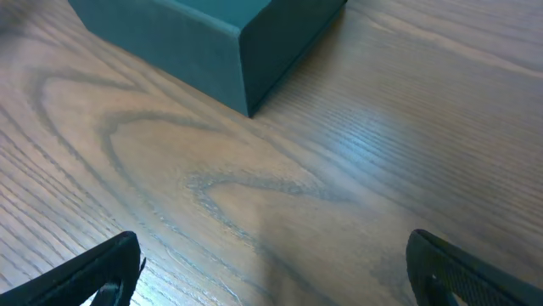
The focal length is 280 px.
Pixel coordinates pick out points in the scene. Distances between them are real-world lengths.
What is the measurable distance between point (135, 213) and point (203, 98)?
4.14 inches

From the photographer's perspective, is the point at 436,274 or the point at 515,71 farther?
the point at 515,71

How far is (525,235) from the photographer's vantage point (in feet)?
0.576

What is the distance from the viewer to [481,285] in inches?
2.49

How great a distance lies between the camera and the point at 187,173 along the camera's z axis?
200mm

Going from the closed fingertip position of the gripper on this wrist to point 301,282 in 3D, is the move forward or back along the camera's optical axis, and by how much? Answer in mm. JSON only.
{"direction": "forward", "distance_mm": 70}

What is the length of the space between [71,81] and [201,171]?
157 millimetres

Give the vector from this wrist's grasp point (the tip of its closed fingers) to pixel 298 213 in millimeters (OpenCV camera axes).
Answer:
(20, 7, 90)

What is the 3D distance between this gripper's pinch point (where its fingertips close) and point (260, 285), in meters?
0.083

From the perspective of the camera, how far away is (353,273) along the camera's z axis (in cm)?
16.7

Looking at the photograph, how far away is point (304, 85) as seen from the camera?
0.238 metres

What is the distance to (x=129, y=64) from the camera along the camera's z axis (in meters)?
0.254

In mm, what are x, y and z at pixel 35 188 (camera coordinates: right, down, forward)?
(-169, 26, 197)

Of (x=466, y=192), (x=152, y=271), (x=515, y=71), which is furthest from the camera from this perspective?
(x=515, y=71)

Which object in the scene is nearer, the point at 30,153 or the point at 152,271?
the point at 152,271

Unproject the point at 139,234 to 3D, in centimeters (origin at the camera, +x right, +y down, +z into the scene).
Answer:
(-8.5, 5.4, 18.0)

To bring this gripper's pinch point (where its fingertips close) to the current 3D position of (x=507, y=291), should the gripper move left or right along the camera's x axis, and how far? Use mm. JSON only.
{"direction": "right", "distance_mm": 53}

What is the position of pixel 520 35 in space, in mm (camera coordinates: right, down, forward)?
(242, -112, 263)

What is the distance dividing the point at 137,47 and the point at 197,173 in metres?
0.131

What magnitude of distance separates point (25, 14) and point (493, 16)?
488 mm

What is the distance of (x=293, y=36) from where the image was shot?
21.5 centimetres

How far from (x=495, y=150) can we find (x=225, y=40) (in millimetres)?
210

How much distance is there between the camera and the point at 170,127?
219mm

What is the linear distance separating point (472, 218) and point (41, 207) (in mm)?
294

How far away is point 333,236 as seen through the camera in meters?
0.177

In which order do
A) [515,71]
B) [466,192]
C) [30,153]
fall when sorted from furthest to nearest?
[515,71]
[30,153]
[466,192]

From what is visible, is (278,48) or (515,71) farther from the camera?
(515,71)
